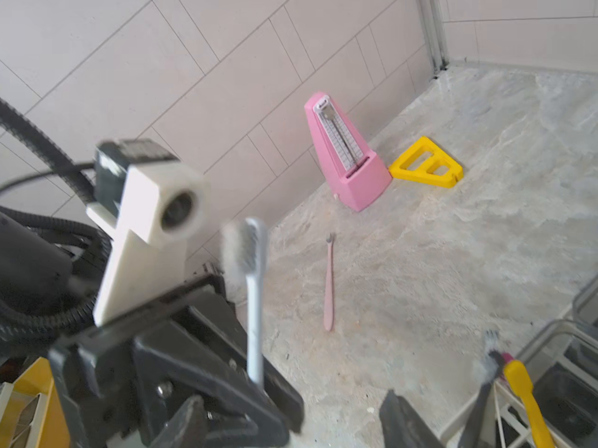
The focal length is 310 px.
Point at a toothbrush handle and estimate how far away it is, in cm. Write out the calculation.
Location: (328, 294)
Endpoints: (329, 243), (329, 330)
Apparent size = 330 - 243 = 87 px
Real size: about 16.0 cm
Depth = focal length * real size / apparent size = 310 * 16.0 / 87 = 57.0 cm
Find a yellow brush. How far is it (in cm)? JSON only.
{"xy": [518, 378], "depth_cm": 19.5}
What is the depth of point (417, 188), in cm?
57.3
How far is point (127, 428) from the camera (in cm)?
17.6
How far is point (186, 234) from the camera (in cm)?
15.9
